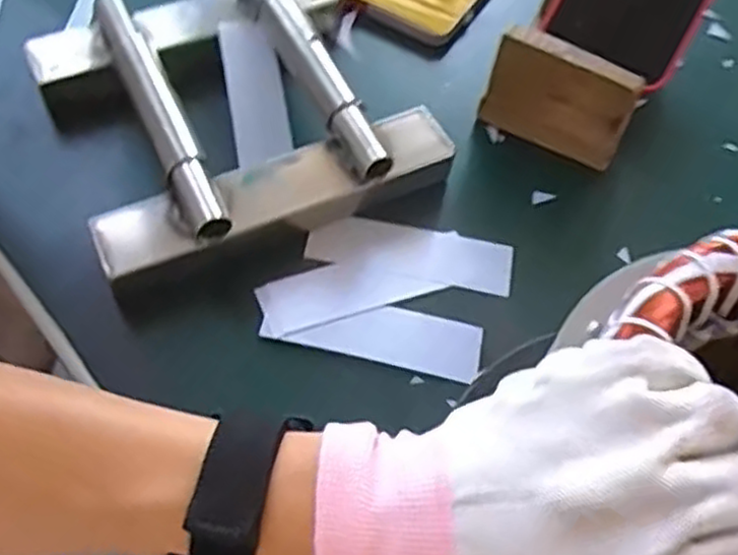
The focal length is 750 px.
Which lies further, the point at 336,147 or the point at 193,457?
the point at 336,147

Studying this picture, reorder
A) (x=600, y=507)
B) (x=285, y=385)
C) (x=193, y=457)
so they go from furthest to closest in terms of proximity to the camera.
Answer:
(x=285, y=385), (x=193, y=457), (x=600, y=507)

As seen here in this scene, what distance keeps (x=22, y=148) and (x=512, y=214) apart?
291 mm

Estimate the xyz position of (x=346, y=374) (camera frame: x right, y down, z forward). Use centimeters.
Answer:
(-1.2, 5.0, 39.1)

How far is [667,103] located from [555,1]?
95 mm

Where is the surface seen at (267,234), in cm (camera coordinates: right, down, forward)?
(-5.3, -2.3, 39.2)

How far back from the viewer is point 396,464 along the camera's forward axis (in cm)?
24.2

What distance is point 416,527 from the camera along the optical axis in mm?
224

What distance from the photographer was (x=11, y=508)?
0.248 m

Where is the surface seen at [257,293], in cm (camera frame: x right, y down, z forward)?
(-5.8, 0.8, 38.5)

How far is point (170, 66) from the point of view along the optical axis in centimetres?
43.5

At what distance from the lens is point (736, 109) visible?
1.593ft

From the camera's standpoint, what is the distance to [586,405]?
0.211m

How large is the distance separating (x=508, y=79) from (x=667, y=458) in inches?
11.23

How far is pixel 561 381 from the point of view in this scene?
8.65 inches

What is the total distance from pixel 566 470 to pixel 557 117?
0.271 m

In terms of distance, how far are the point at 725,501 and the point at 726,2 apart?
0.452 metres

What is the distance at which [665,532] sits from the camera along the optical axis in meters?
0.189

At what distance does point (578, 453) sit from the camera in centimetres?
20.5

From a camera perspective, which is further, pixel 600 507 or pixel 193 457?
pixel 193 457

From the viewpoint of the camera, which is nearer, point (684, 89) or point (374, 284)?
point (374, 284)

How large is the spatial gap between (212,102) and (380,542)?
293mm

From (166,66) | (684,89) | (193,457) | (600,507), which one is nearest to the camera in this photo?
(600,507)
